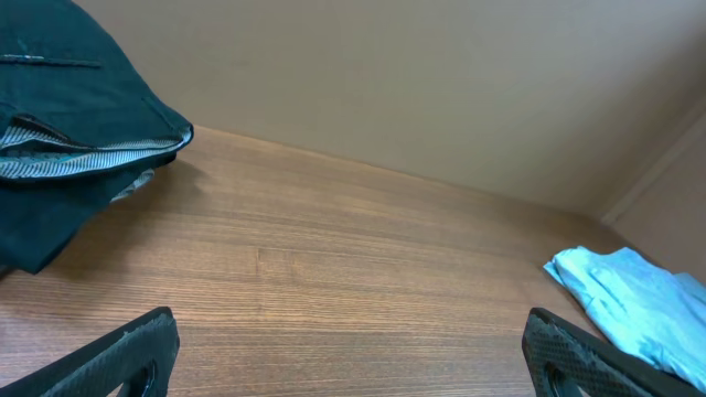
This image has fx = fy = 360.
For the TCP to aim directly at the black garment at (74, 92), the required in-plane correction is 9.2 inches left and 0.9 inches up.
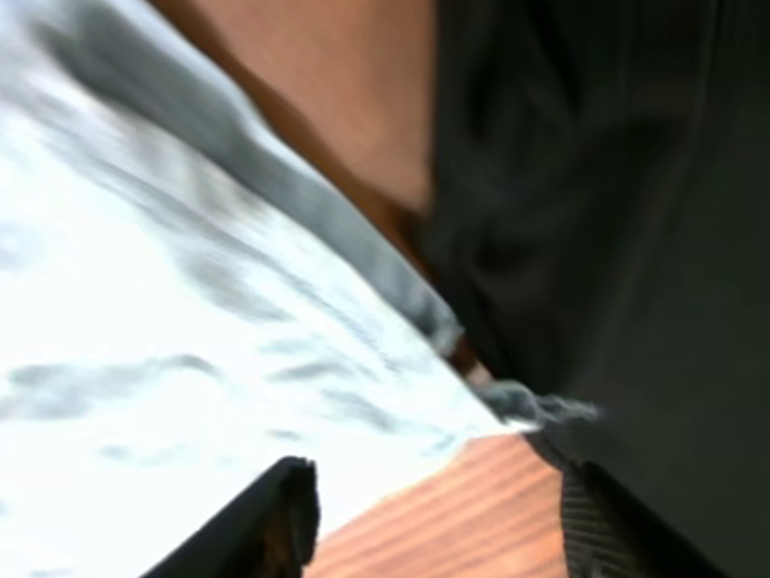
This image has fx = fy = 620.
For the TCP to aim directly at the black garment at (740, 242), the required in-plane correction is 3.3 inches right and 0.1 inches up.
